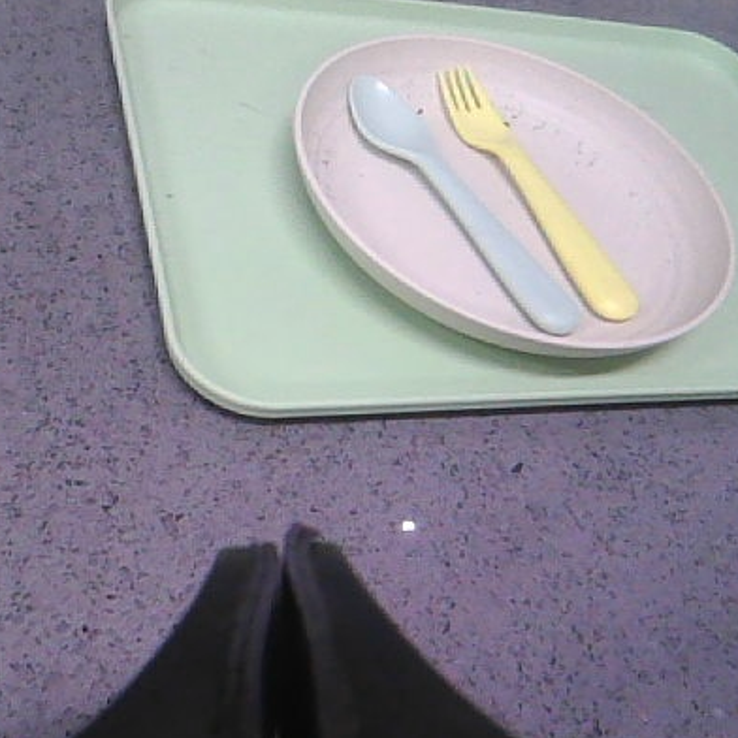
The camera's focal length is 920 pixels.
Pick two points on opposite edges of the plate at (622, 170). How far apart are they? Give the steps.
Actual size ≈ 19.4 cm
Opposite edges: (299, 100), (724, 298)
Size in pixels = √((724 − 299)² + (298 − 100)²) = 469 px
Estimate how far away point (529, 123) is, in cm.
46.3
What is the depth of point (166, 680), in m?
0.084
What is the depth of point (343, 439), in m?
0.328
